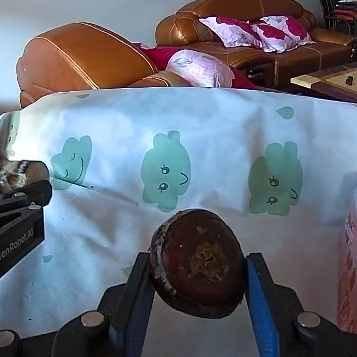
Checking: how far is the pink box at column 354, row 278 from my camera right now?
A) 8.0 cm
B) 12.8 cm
B)
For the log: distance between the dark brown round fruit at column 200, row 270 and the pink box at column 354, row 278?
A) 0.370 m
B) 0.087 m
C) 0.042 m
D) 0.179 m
B)
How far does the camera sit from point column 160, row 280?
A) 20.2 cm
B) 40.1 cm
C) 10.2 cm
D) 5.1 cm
C)
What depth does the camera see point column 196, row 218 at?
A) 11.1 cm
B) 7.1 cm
A)
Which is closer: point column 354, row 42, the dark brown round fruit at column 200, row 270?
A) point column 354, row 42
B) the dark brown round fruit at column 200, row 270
B)
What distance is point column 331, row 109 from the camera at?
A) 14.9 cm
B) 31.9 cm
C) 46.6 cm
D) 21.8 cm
D)
